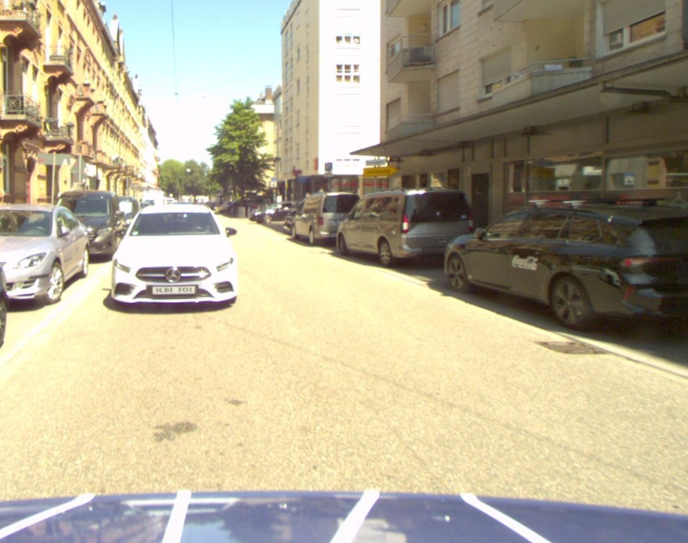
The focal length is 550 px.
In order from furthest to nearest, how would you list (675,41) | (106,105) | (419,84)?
(106,105) > (419,84) > (675,41)

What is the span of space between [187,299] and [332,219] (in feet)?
38.0

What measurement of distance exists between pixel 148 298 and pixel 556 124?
40.6 feet

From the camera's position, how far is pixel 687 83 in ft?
36.7

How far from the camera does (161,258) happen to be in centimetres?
738

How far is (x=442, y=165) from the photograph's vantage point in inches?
880

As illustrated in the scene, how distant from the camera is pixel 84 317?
7.36 meters

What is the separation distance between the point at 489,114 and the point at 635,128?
202 inches

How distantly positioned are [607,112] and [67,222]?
39.2 feet

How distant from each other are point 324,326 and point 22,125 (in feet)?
50.6

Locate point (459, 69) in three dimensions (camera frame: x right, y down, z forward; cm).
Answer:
(359, -686, 2001)

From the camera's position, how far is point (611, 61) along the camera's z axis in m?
13.7

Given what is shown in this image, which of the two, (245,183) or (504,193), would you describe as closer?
(504,193)

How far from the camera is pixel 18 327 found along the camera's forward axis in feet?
21.3

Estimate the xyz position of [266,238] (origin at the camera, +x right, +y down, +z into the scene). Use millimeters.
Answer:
(-3521, -1410, 24226)

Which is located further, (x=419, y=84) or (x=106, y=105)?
(x=106, y=105)

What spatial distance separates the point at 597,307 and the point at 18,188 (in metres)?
19.5

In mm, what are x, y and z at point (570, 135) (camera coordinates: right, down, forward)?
(5341, -3510, 15924)

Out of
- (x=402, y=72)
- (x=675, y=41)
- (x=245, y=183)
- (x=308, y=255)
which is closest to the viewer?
(x=675, y=41)

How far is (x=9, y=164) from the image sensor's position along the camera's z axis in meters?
18.3

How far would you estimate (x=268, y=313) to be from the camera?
8.14 metres

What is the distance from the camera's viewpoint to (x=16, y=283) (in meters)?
6.38

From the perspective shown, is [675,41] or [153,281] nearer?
[153,281]
